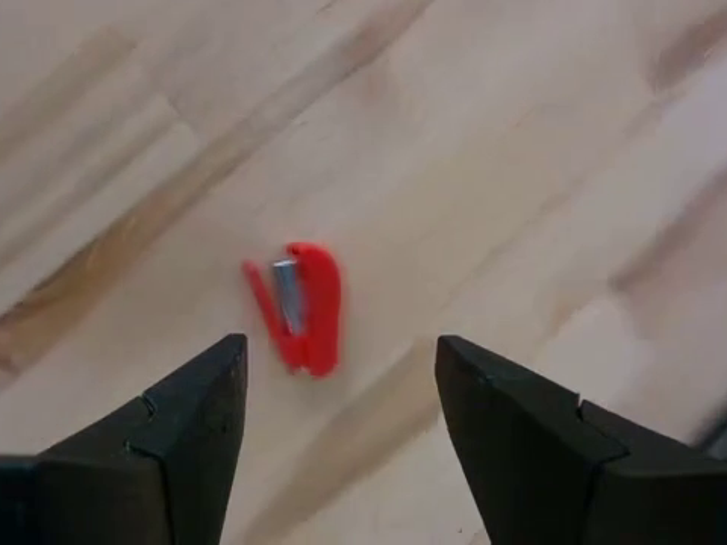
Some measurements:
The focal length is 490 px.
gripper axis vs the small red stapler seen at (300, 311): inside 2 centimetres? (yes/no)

Yes

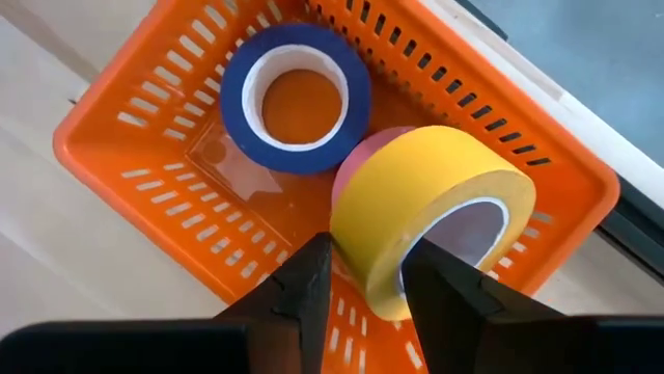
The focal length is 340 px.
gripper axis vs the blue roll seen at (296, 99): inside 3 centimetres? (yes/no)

No

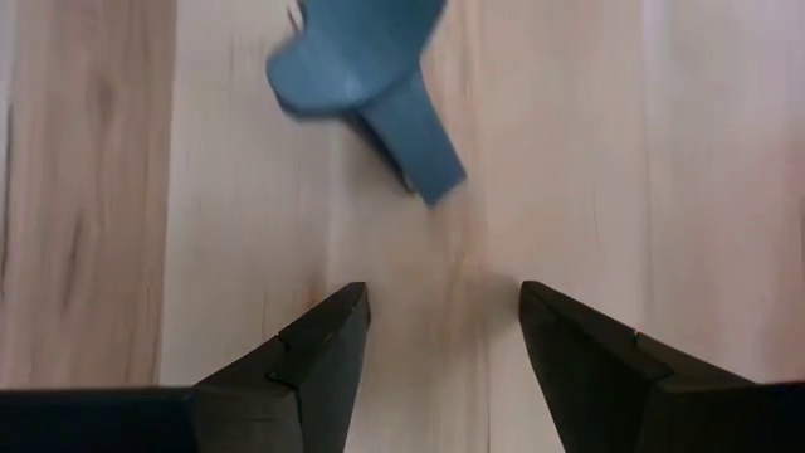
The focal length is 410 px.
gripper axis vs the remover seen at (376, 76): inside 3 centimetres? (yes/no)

No

